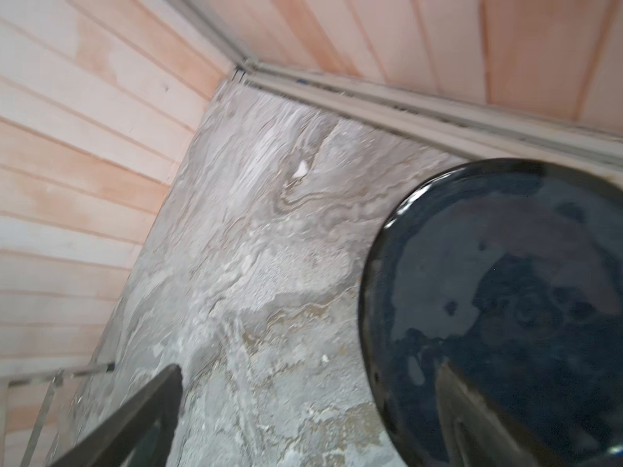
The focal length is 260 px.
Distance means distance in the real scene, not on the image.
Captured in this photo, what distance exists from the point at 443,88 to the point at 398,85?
0.188ft

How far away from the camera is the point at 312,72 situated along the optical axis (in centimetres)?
40.1

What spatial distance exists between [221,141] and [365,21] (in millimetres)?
318

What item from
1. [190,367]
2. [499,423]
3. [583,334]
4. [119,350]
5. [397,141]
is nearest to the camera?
[499,423]

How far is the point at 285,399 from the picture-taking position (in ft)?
0.88

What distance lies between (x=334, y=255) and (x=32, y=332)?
0.68 meters

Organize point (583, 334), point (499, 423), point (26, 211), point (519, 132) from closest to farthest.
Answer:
1. point (499, 423)
2. point (583, 334)
3. point (519, 132)
4. point (26, 211)

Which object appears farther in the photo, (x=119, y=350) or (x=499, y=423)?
(x=119, y=350)

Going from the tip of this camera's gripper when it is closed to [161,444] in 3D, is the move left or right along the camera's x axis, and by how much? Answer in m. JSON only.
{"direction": "left", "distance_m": 0.043}

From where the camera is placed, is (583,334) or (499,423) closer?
(499,423)

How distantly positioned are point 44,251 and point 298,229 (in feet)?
1.68

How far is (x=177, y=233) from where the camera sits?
1.637ft

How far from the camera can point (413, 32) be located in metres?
0.21

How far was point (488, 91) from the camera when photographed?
8.50 inches

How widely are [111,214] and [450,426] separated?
0.62 m

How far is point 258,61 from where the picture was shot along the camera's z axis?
1.618ft

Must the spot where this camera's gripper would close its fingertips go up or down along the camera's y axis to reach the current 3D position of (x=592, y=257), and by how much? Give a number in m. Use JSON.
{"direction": "up", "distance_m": 0.036}

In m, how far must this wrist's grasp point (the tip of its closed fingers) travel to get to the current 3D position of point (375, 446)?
0.16

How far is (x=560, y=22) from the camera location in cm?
14.1

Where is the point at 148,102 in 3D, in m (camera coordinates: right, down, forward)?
(-0.289, -0.217, 0.462)

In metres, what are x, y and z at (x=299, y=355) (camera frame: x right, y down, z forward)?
(-0.012, 0.117, 0.268)

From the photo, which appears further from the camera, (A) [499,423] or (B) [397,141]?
(B) [397,141]

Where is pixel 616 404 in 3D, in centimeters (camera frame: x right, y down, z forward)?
(16.0, 8.3, 13.8)

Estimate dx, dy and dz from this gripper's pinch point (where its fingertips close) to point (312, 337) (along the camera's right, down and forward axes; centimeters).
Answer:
(0.0, 4.8, 16.7)

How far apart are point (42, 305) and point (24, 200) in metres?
0.22

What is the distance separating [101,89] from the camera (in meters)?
0.42

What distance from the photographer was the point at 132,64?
42.6 cm
